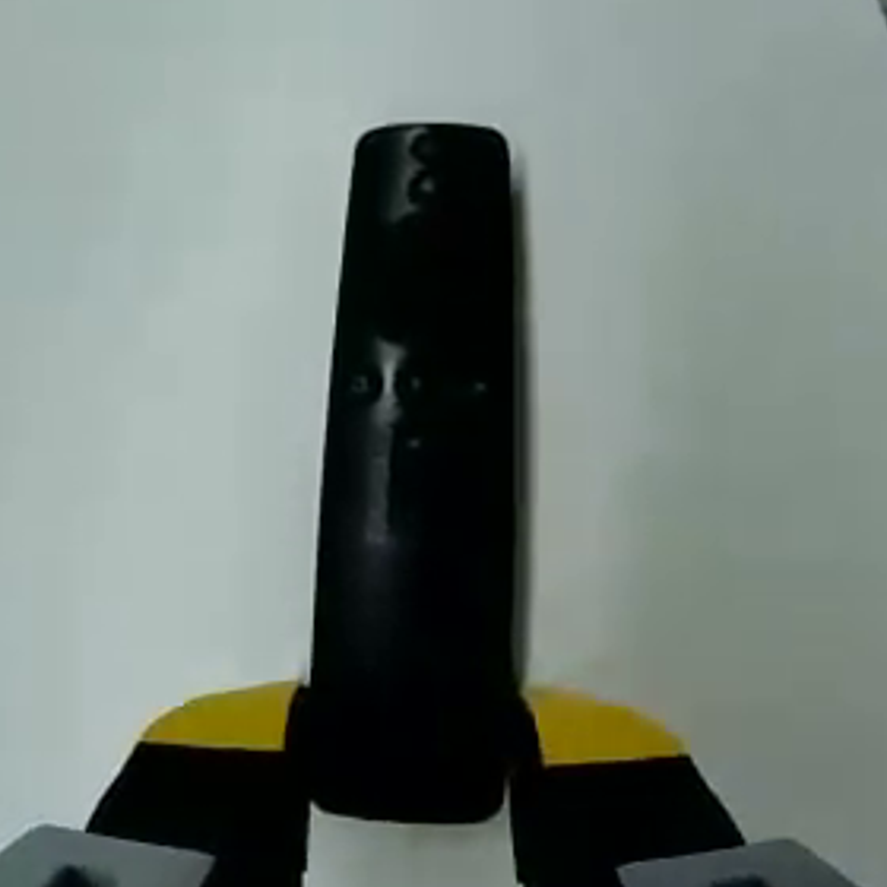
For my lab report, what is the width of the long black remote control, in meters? 0.04 m
